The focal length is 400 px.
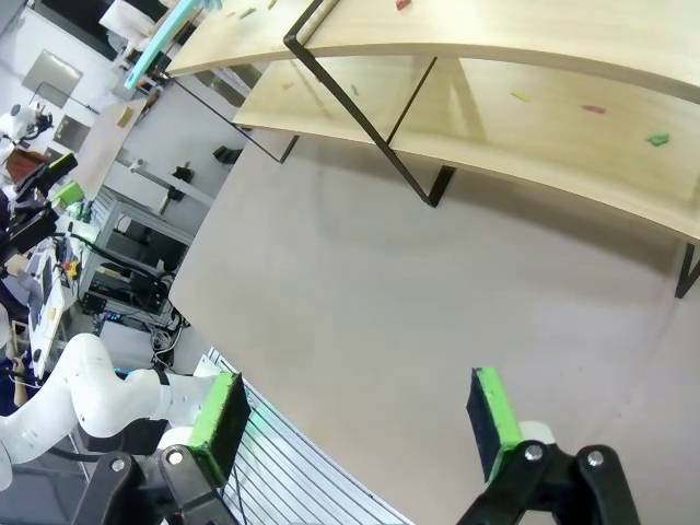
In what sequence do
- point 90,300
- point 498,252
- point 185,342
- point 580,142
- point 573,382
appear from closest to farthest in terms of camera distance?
point 580,142 → point 573,382 → point 498,252 → point 90,300 → point 185,342

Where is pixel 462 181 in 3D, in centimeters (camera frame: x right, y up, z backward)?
(17.9, 14.1, -60.5)

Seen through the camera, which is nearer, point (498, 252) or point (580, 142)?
point (580, 142)

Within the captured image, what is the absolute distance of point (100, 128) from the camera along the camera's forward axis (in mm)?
2201

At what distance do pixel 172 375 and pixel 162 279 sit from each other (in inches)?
64.86

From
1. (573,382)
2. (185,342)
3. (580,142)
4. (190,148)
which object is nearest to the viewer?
(580,142)

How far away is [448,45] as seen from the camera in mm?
249

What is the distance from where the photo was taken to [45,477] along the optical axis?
258.8 centimetres

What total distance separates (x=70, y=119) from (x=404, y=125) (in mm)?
6738

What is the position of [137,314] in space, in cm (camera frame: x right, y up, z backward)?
(-131.3, -28.0, -217.8)

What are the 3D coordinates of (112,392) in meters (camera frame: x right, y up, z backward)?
(-0.461, -0.238, -0.641)

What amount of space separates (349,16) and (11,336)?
11.196 feet

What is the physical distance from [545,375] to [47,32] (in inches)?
294.47

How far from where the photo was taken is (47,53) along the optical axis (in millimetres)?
4304

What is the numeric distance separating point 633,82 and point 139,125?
18.302 ft

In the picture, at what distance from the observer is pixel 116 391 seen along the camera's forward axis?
65.7 centimetres

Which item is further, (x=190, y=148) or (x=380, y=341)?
(x=190, y=148)

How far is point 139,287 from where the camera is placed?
2.328 meters

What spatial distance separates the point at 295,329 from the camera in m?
0.693

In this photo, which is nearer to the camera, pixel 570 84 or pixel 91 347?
pixel 570 84

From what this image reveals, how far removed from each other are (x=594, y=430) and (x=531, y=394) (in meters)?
0.098

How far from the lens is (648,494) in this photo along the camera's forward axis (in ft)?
1.045

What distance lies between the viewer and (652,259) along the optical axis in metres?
0.406
